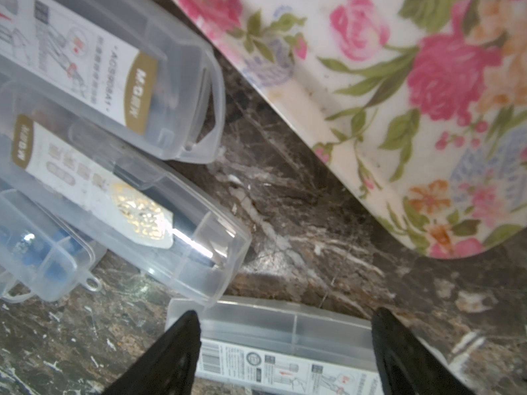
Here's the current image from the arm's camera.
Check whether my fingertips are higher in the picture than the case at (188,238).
No.
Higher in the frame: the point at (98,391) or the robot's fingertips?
The robot's fingertips are higher in the frame.
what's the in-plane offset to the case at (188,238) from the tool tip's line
Before approaching the case at (188,238), the arm must first move 4.1 centimetres left and 3.2 centimetres up.
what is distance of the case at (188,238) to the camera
The z-distance from the camera to the case at (188,238) is 9.2 centimetres.
